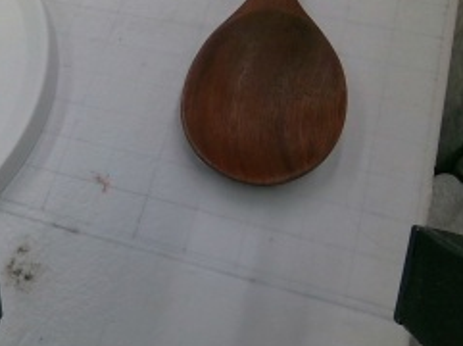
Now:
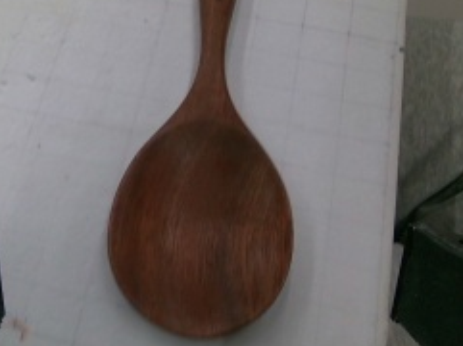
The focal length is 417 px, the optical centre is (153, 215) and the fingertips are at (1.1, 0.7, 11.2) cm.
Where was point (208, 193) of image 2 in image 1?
[270, 72]
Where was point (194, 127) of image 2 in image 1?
[260, 16]
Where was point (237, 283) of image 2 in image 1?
[294, 144]
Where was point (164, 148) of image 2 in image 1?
[232, 34]
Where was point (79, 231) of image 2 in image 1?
[155, 107]
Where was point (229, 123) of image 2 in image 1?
[292, 12]
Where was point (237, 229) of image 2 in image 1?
[295, 103]
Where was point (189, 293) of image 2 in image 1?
[250, 152]
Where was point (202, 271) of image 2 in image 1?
[263, 136]
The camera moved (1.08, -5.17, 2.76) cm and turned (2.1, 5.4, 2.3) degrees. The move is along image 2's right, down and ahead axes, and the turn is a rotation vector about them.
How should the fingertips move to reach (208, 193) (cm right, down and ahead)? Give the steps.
In image 1: (270, 72)
Lens distortion: small
Without the rotation = (270, 72) rotated by (-2.1, -5.4, -2.3) degrees = (222, 88)
Parallax in y = 88 - 193 = -105 px
Pixels from centre = 88 - 215 = -127 px
Depth = (focal length × move down - pixels from centre × move ahead) / parallax = (417 × (-5.17) - (-127) × 2.76) / (-105) = (-2155.89 - (-350.52)) / (-105) = -1805.37 / (-105) = 17.2 cm
Right of the camera = (x - centre x) × depth / focal length = (208 - 153) × 17.2 / 417 = 2.3 cm
Down from the camera = (y - centre y) × depth / focal length = (193 - 215) × 17.2 / 417 = -0.9 cm
Offset = (right, down, depth) - fingertips = (2.3, -0.9, 17.2) - (1.1, 0.7, 11.2) = (1.2, -1.6, 6.0) cm
Between the fingers? no
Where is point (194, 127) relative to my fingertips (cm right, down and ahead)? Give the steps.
In image 1: (260, 16)
Lens distortion: small
Without the rotation = (260, 16) rotated by (-2.1, -5.4, -2.3) degrees = (210, 35)
Parallax in y = 35 - 127 = -92 px
Pixels from centre = 35 - 215 = -180 px
Depth = (focal length × move down - pixels from centre × move ahead) / parallax = (417 × (-5.17) - (-180) × 2.76) / (-92) = (-2155.89 - (-496.8)) / (-92) = -1659.09 / (-92) = 18.0 cm
Right of the camera = (x - centre x) × depth / focal length = (194 - 153) × 18.0 / 417 = 1.8 cm
Down from the camera = (y - centre y) × depth / focal length = (127 - 215) × 18.0 / 417 = -3.8 cm
Offset = (right, down, depth) - fingertips = (1.8, -3.8, 18.0) - (1.1, 0.7, 11.2) = (0.7, -4.5, 6.8) cm
Between the fingers? no
